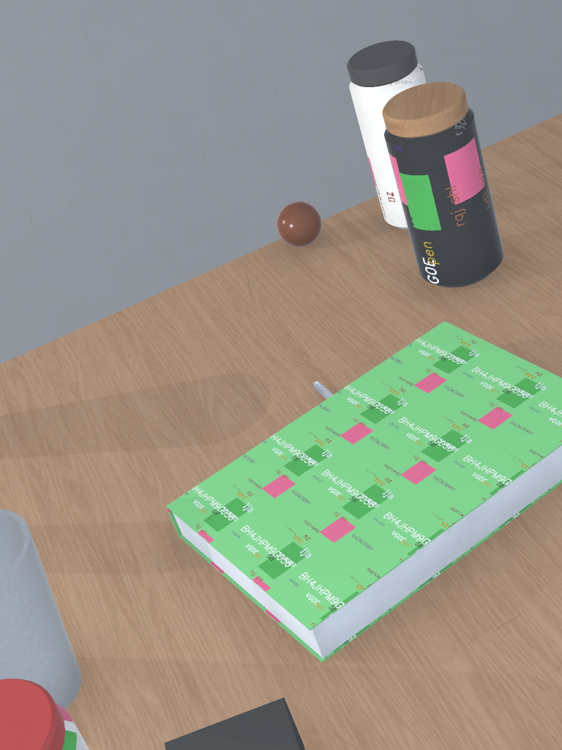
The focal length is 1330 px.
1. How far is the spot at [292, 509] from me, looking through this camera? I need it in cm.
84.4
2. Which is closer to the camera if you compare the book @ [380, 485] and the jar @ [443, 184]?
book
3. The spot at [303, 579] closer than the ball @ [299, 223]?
yes
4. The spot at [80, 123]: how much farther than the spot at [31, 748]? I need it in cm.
74.2
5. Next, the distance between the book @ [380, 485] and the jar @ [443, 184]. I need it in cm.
26.8
